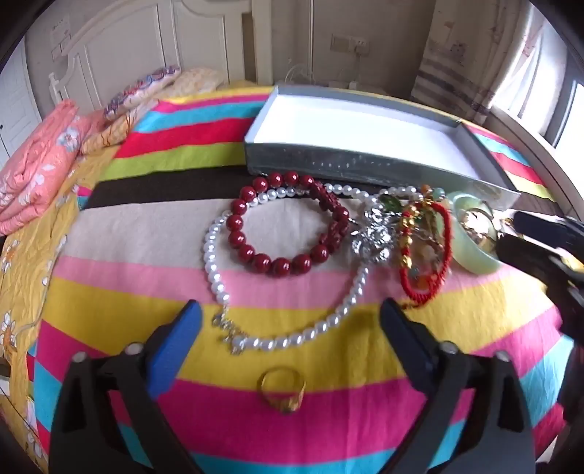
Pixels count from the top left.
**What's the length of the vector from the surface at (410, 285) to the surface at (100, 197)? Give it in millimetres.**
300

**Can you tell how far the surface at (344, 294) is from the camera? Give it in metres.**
0.125

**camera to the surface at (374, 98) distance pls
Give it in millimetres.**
253

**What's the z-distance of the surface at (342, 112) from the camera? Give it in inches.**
10.3

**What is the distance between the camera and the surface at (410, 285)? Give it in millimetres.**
124

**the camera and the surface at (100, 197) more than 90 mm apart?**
Yes

